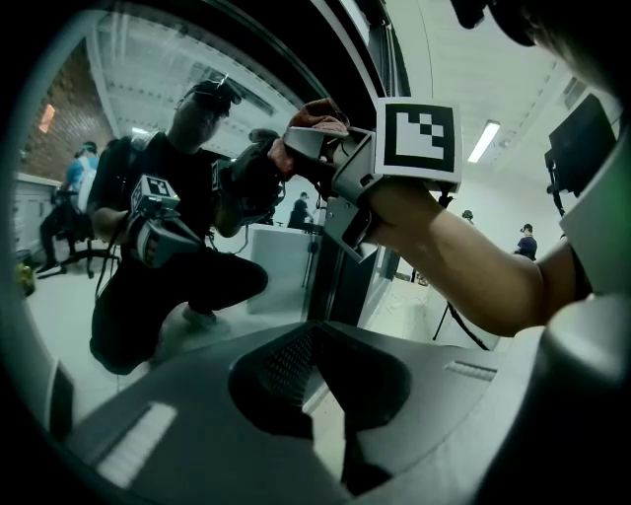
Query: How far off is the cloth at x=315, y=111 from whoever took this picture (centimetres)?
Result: In camera coordinates, the cloth at x=315, y=111 has a depth of 14.0 centimetres.
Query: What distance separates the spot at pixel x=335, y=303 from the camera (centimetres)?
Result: From the viewpoint of this photo, the spot at pixel x=335, y=303 is 46.2 centimetres away.
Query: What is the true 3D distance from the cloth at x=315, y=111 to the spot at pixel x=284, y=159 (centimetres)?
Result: The Euclidean distance from the cloth at x=315, y=111 to the spot at pixel x=284, y=159 measures 7.1 centimetres.
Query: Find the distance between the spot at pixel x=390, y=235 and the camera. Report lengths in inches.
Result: The spot at pixel x=390, y=235 appears at a camera distance of 5.3 inches.
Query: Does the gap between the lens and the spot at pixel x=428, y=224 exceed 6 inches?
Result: No.
